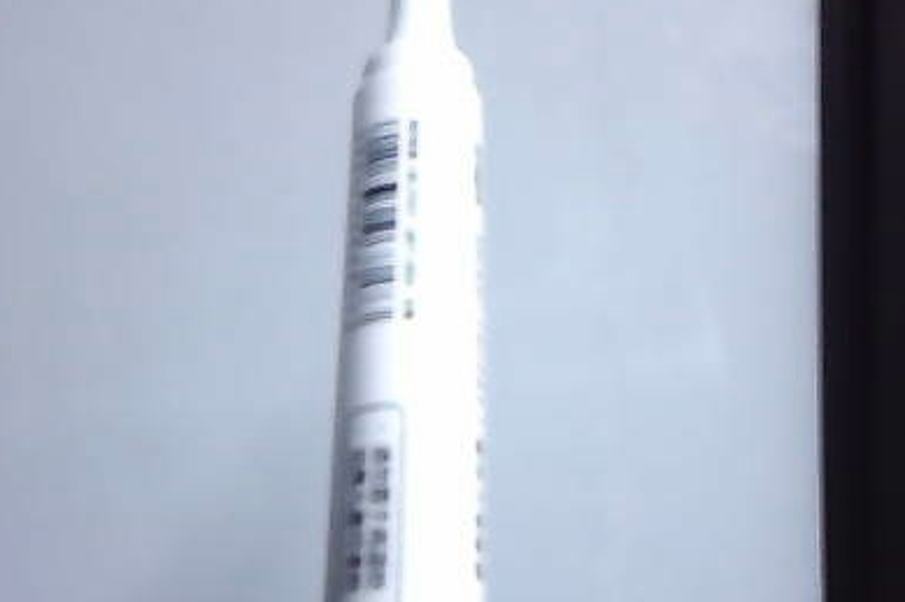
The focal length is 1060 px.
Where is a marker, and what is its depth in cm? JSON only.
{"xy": [405, 600], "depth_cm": 9.3}
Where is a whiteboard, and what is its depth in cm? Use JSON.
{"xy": [59, 75], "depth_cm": 41.6}
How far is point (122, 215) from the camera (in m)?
0.429
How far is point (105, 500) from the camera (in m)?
0.465
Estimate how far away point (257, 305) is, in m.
0.433
